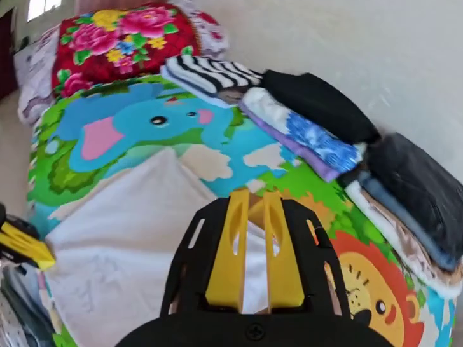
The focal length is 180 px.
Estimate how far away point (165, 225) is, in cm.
25.9
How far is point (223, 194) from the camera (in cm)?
34.7
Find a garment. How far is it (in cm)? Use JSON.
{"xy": [341, 156], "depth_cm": 38.4}
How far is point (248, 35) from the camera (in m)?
0.716
